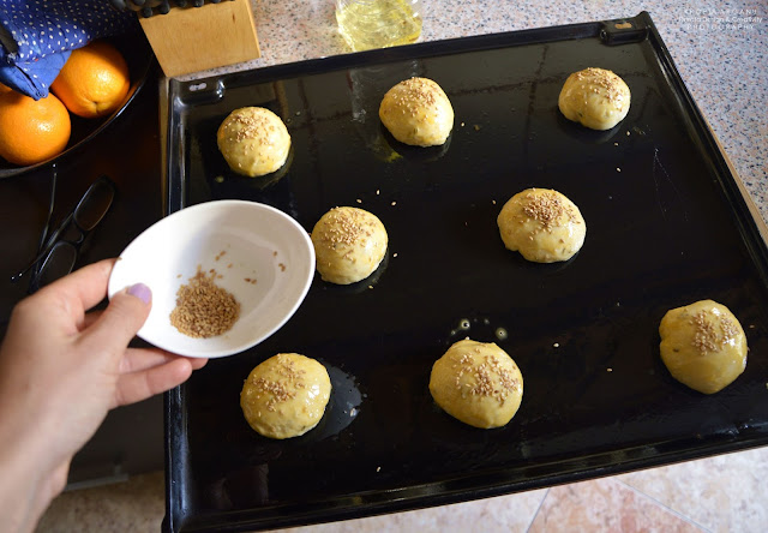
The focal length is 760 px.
the unbaked bread roll at (703, 346) how wide
In millimeters, please. Roughly is fine. Don't use digits.
=> sixty-five millimetres
need width of the dough ball at (477, 384)
In millimeters, please. Roughly is fine. Don't use digits.
=> sixty-six millimetres
Please identify which of the unbaked bread roll at (703, 346) and the eyeglasses at (73, 225) is nearest the camera.
=> the unbaked bread roll
Grasp planning: width of the orange fruit at (93, 81) (millimeters)? Roughly is fine. Don't use digits.
=> sixty-four millimetres
Which is the closer of the two, the orange fruit at (93, 81) or the dough ball at (477, 384)?
=> the dough ball
